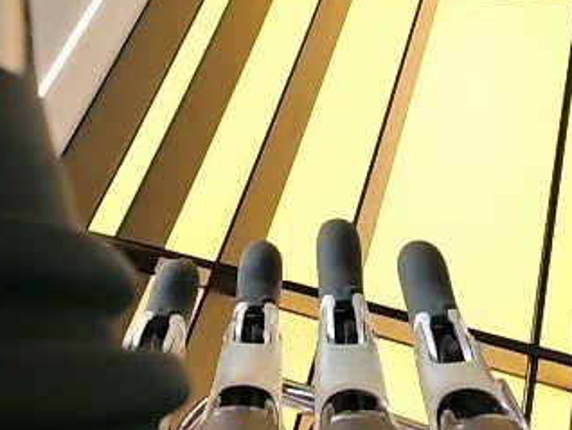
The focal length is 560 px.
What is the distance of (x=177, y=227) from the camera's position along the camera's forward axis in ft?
2.767

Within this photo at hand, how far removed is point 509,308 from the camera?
66.0cm

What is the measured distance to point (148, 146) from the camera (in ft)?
3.021

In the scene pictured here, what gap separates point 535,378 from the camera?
23.84 inches
